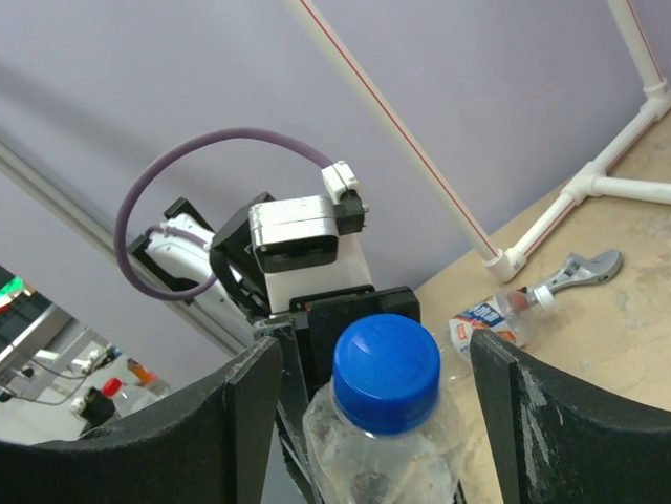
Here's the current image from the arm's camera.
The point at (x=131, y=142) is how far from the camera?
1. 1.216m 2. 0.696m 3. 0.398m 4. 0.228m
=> 2. 0.696m
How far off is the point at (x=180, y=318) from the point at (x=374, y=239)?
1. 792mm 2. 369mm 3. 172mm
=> 2. 369mm
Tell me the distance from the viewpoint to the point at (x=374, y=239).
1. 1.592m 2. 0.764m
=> 2. 0.764m
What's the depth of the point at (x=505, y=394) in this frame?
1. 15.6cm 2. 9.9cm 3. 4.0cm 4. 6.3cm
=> 2. 9.9cm
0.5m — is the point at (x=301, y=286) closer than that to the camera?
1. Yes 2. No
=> 1. Yes
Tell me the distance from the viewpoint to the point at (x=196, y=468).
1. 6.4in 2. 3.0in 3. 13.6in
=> 2. 3.0in
